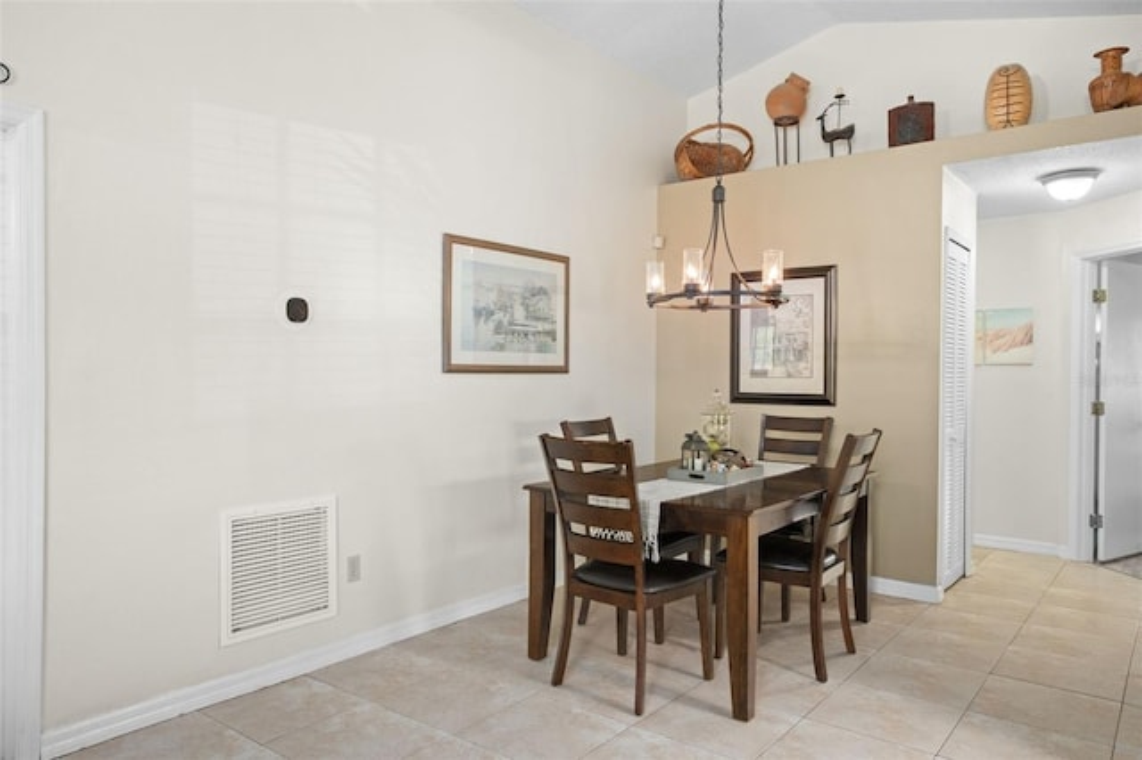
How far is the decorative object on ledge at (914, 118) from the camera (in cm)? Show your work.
Endpoints: (911, 95), (911, 144)
Physical size ~ 27.4 cm
Size in pixels = 144 - 95 = 49 px
Focal length ~ 790 px
Distance = focal length * physical size / size in pixels = 790 * 27.4 / 49 = 441.8 cm
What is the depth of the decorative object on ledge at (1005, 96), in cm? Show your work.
Endpoints: (1008, 63), (1008, 128)
Physical size ~ 33.8 cm
Size in pixels = 128 - 63 = 65 px
Distance = focal length * physical size / size in pixels = 790 * 33.8 / 65 = 410.8 cm
